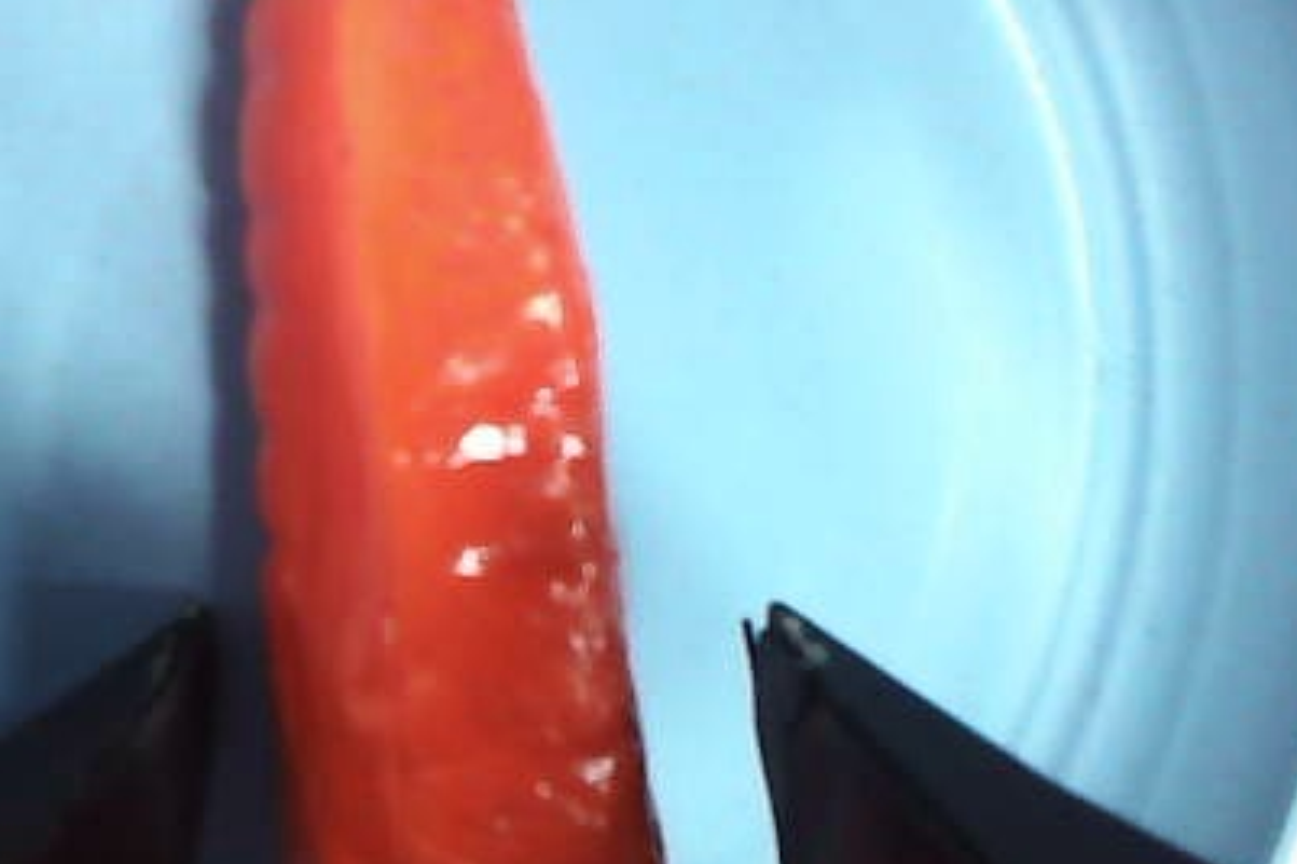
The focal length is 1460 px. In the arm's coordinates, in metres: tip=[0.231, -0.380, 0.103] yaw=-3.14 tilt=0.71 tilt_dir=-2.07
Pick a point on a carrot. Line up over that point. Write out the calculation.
Carrot: at (435, 425)
Spot straight below the gripper: (486, 658)
Gap right in the picture ≈ -0.011 m
Gap up in the picture ≈ 0.018 m
Picture right, in the arm's axes = (cos(yaw), sin(yaw)) = (cos(-3.14), sin(-3.14)) = (-1.000, -0.002)
Picture up, in the arm's axes = (-sin(yaw), cos(yaw)) = (0.002, -1.000)
Move = gap right · picture right + gap up · picture up = -0.011 · (-1.000, -0.002) + 0.018 · (0.002, -1.000) = (0.011, -0.018) m
New position = tip + move = (0.231, -0.380) + (0.011, -0.018) = (0.242, -0.398) m
Length of the move = √(0.011² + (-0.018)²) = 0.021 m
Lined up before the move (within 0.02 m)? 0.021 ≥ 0.02, so no
